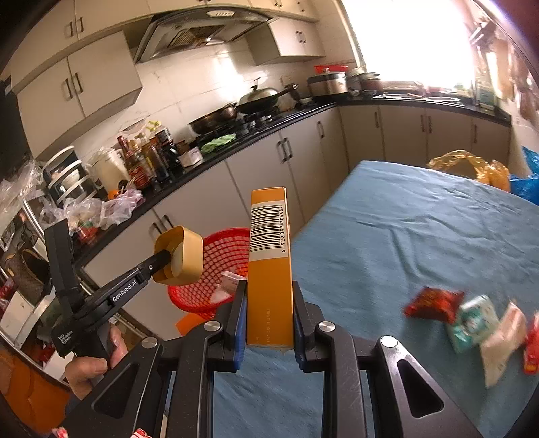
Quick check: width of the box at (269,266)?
It measures about 2.2 centimeters.
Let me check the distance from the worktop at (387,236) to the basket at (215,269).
I get 36.8 centimeters.
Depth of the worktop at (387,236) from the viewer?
It's about 29.5 centimeters away.
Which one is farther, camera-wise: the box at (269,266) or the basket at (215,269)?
The basket is deeper.
